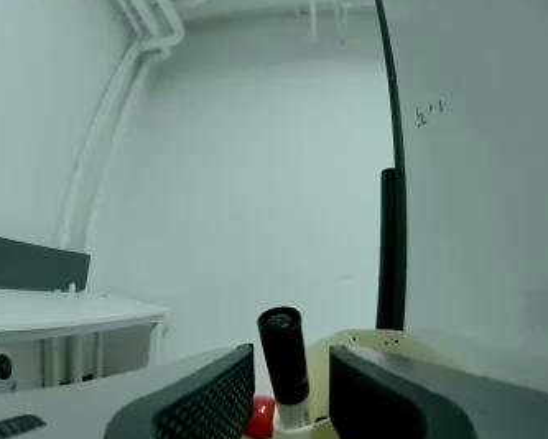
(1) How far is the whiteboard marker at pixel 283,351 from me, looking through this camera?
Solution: About 3.7in
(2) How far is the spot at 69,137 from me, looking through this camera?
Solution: About 56.2in
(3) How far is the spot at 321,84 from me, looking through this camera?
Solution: About 69.1in
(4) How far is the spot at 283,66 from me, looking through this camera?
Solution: About 72.5in
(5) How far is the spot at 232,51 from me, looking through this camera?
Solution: About 77.0in
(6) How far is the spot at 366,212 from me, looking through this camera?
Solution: About 59.2in
